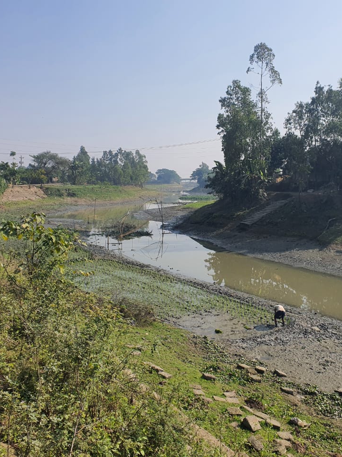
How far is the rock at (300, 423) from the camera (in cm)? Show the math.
Endpoints: (290, 419), (308, 426)
Actual span ≈ 36.5 cm
Span in the image = √((308 - 290)² + (426 - 419)²) = 19 px
Focal length ≈ 360 px
Distance = focal length · actual span / span in the image = 360 · 36.5 / 19 = 691.6 cm
